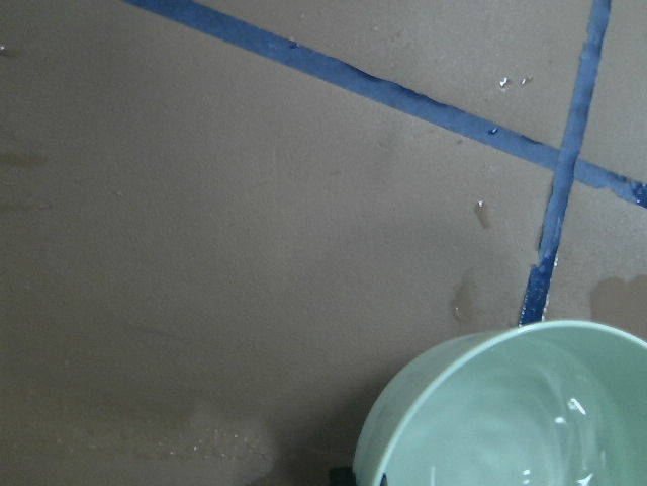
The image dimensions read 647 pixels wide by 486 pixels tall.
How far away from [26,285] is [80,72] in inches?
2.88

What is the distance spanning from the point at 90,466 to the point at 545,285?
0.184 metres

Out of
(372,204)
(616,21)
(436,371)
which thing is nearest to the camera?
(436,371)

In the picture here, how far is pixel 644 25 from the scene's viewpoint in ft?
0.707

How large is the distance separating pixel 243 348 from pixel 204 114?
84mm

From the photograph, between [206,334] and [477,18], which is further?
[477,18]

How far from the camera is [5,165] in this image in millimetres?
153

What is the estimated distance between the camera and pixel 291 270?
17.3 centimetres

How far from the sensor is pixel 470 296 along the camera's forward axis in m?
0.189

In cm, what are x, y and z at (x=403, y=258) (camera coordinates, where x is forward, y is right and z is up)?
(18.3, 3.1, -0.5)

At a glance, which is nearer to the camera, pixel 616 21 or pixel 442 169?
pixel 442 169

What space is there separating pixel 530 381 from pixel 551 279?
0.044 meters

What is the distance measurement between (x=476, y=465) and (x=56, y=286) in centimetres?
16.5

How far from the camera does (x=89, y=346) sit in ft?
0.512

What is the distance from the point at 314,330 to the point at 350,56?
0.105 meters

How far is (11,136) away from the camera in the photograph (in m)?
0.153

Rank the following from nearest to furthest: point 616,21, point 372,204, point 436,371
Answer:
point 436,371 → point 372,204 → point 616,21

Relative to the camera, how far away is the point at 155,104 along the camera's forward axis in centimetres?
16.4

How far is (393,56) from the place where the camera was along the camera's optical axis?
18.6cm

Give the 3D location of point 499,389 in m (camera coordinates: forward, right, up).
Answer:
(0.180, 0.067, -0.055)

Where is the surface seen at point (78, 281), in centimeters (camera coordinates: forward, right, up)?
(15.6, -8.2, -1.2)

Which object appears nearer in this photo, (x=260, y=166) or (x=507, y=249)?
(x=260, y=166)

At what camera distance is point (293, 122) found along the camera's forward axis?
0.175 meters
